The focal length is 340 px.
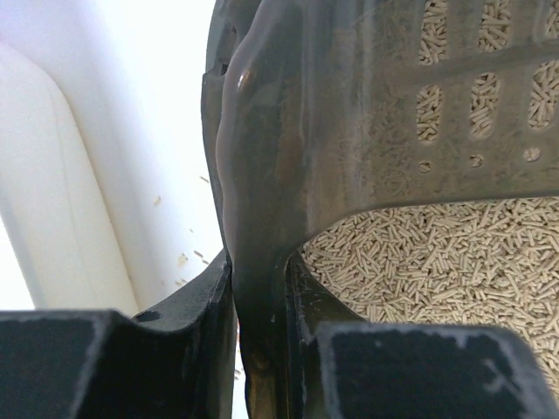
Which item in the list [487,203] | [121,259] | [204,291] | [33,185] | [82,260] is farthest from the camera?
[121,259]

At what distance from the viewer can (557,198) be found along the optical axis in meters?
0.145

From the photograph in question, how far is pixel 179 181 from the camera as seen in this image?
21.2 cm

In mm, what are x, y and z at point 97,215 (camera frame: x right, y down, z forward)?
(-118, 2, 222)

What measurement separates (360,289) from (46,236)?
164 millimetres

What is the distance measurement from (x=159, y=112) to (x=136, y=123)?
19mm

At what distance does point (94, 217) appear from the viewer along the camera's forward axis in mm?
219

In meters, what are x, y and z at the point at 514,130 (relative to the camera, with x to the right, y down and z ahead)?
(0.102, -0.035, 0.146)

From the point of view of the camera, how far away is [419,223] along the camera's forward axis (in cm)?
16.2

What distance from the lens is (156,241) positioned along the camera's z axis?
231 millimetres

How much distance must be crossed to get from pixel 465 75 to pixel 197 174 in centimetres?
14.8

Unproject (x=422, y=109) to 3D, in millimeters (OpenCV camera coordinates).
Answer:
(65, -46, 153)

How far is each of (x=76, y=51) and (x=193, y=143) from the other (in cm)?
10.0

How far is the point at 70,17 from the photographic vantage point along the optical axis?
209mm

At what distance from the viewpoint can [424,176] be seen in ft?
0.515

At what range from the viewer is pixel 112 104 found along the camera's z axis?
0.704ft

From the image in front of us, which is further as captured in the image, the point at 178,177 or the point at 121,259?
the point at 121,259

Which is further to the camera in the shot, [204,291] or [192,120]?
[192,120]

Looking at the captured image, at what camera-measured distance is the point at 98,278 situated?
209mm

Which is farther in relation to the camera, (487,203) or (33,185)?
(33,185)

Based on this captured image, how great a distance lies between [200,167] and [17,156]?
91mm

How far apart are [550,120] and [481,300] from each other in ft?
0.276

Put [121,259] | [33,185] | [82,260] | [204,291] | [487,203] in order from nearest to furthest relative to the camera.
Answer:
[204,291] → [487,203] → [33,185] → [82,260] → [121,259]
